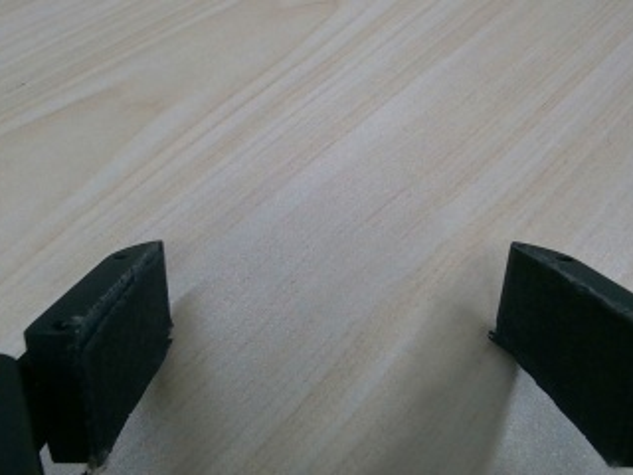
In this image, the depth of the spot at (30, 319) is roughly 0.101 meters.
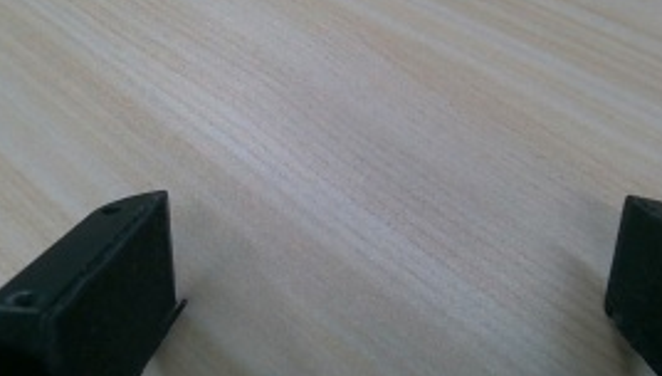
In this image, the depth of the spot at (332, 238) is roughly 0.110 meters.
